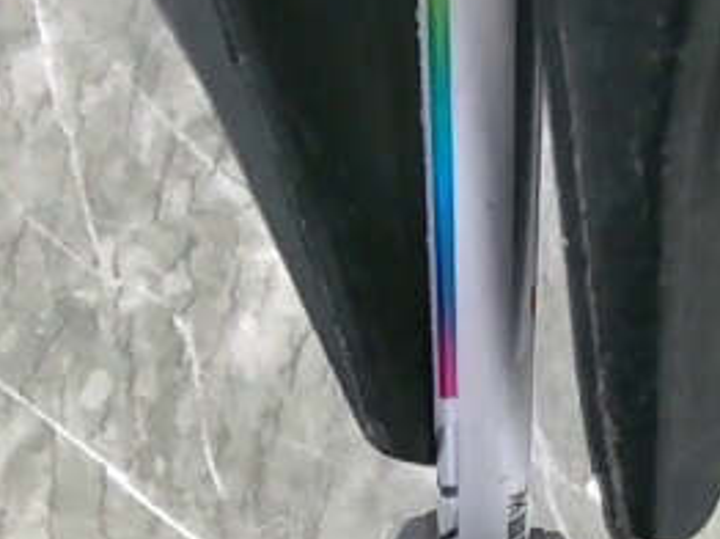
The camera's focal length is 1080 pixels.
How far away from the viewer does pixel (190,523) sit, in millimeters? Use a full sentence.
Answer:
The camera is separated from pixel (190,523) by 267 millimeters.
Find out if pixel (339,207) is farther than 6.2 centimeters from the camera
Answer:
Yes.
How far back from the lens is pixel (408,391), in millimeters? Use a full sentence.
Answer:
Along the camera's viewing axis, pixel (408,391) is 108 millimeters out.
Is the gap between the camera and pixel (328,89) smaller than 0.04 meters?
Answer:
No.
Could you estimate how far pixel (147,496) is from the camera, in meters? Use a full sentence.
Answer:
The distance between the lens and pixel (147,496) is 0.268 meters.
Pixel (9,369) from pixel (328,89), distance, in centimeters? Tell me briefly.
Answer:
Straight-line distance, pixel (9,369) to pixel (328,89): 19.8 centimeters.
